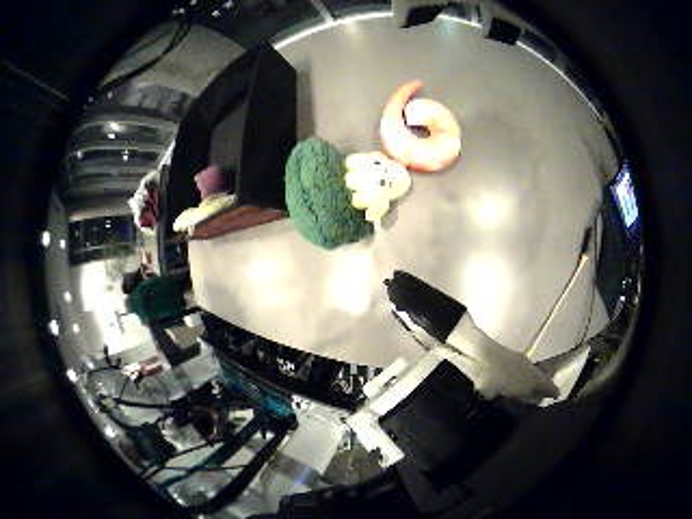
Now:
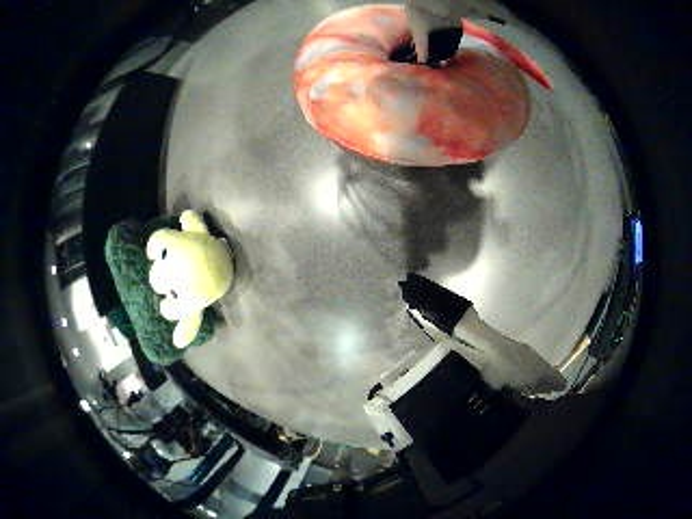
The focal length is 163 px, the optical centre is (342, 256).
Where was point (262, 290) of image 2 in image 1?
[420, 198]
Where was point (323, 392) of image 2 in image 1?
[443, 273]
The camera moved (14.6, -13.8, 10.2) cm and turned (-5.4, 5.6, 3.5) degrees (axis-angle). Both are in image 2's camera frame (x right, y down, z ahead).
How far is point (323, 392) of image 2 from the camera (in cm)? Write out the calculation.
Same point in image 1: (443, 273)
Lens distortion: too large to triangulate
Depth ≈ 12.9 cm
